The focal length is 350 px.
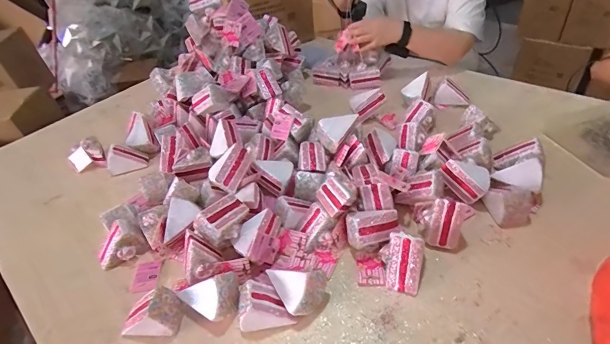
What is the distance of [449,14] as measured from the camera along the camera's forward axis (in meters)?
1.169

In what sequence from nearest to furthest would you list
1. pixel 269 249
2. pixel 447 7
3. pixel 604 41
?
1. pixel 269 249
2. pixel 447 7
3. pixel 604 41

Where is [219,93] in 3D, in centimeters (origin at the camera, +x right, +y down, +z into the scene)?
(-22.2, -20.2, 90.0)

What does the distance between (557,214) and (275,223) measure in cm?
54.8

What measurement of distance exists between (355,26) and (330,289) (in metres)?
0.850

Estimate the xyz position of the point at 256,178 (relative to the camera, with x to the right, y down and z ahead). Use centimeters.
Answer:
(-10.4, 1.4, 74.7)

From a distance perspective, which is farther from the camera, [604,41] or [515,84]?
[604,41]

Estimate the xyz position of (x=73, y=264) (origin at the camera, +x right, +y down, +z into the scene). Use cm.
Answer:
(-52.0, 20.8, 78.4)

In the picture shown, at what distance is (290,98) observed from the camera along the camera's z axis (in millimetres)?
993

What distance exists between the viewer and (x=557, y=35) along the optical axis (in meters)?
2.125

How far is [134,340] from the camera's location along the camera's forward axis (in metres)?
0.565

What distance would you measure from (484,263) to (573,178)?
34.0 centimetres

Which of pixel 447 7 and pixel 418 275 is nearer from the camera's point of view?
pixel 418 275

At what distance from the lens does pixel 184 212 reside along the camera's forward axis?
26.98 inches

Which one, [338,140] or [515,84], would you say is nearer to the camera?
[338,140]

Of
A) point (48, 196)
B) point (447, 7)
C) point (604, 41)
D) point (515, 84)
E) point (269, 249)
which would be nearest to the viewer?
point (269, 249)

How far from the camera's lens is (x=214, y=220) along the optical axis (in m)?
0.599

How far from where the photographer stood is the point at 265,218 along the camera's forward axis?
630 mm

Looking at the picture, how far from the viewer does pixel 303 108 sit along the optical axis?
1045mm

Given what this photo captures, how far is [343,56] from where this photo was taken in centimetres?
113.5

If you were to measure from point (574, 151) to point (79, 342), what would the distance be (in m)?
1.064

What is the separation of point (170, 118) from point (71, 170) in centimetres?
29.5

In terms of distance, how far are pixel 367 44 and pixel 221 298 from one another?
88.3cm
